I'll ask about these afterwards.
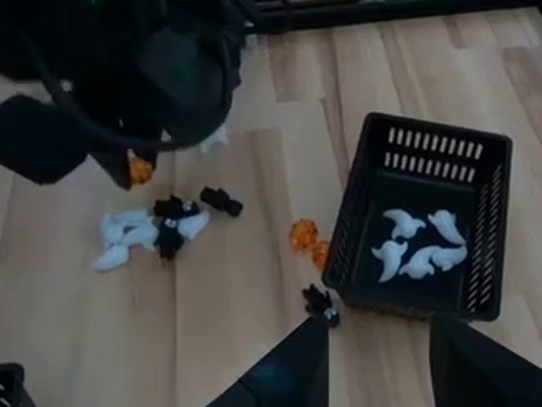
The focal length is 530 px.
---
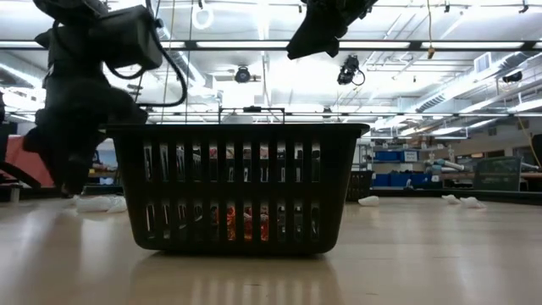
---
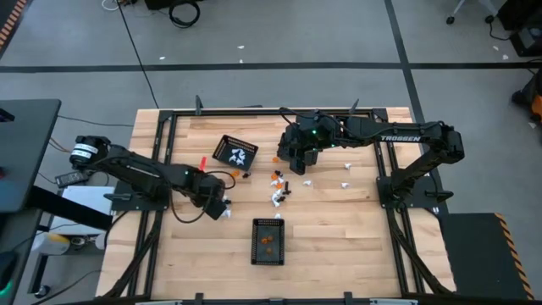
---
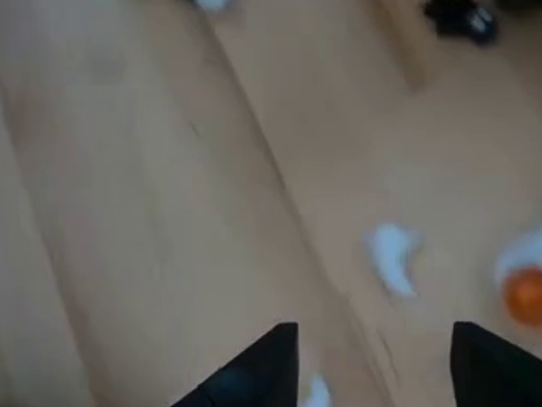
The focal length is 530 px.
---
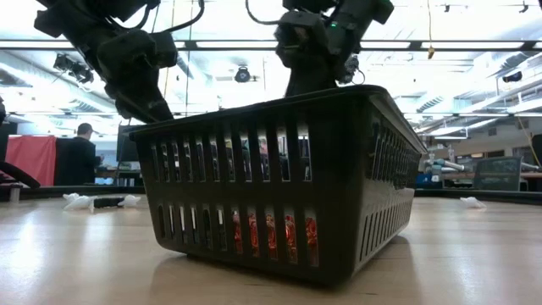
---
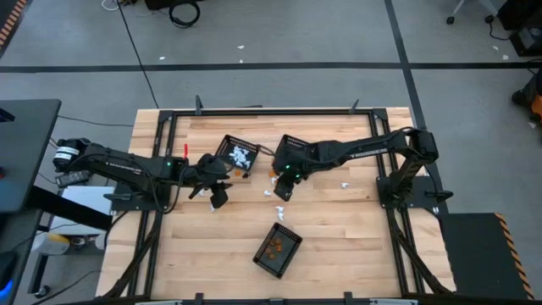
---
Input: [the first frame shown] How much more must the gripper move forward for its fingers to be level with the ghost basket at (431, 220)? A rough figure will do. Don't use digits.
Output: two hundred ninety-seven millimetres
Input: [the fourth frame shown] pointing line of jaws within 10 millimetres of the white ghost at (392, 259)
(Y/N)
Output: N
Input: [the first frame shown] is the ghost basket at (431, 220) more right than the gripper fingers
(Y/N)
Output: Y
